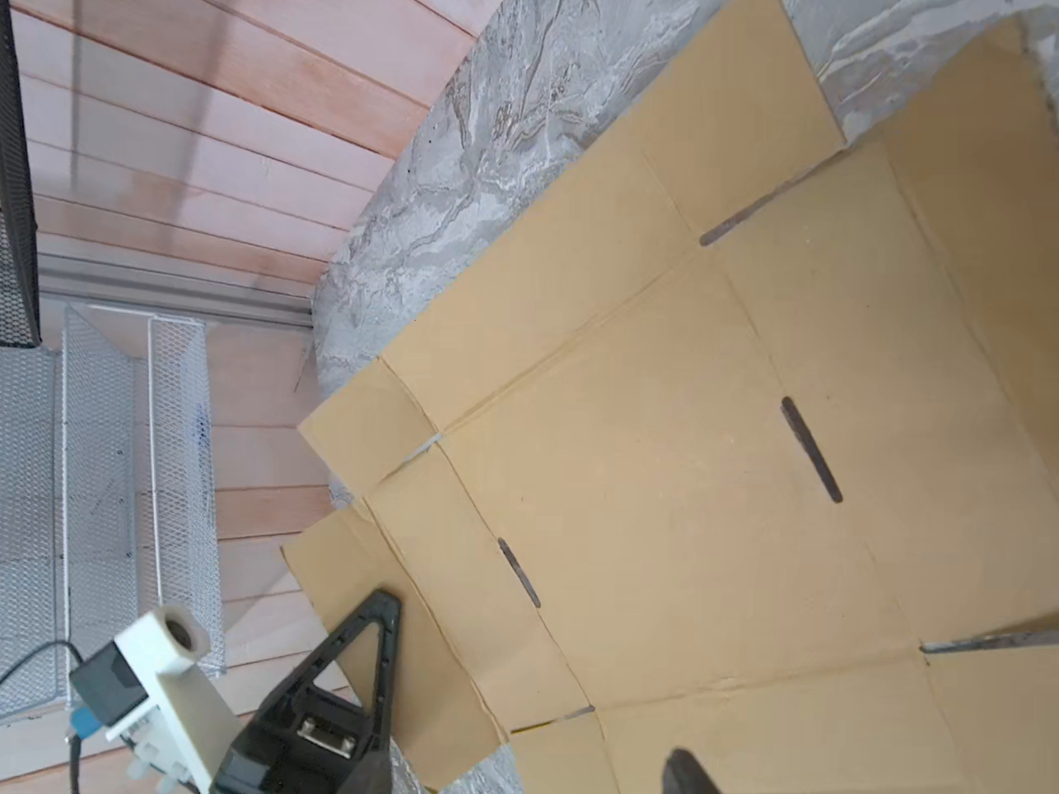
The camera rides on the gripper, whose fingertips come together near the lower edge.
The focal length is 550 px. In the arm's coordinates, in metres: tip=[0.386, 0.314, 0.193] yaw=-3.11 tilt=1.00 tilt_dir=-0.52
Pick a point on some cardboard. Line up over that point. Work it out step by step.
Cardboard: pixel (834, 438)
Spot straight below the gripper: (890, 614)
Offset right in the picture: about -0.009 m
Offset up in the picture: about 0.058 m
Picture right, in the arm's axes = (cos(yaw), sin(yaw)) = (cos(-3.11), sin(-3.11)) = (-1.000, -0.032)
Picture up, in the arm's axes = (-sin(yaw), cos(yaw)) = (0.032, -1.000)
Move = offset right * picture right + offset up * picture up = -0.009 * (-1.000, -0.032) + 0.058 * (0.032, -1.000) = (0.011, -0.058) m
Goal = tip + move = (0.386, 0.314) + (0.011, -0.058) = (0.397, 0.256) m
Distance to move = sqrt(0.011^2 + (-0.058)^2) = 0.059 m
Lined up before the move (within 0.02 m)? 0.059 >= 0.02, so no
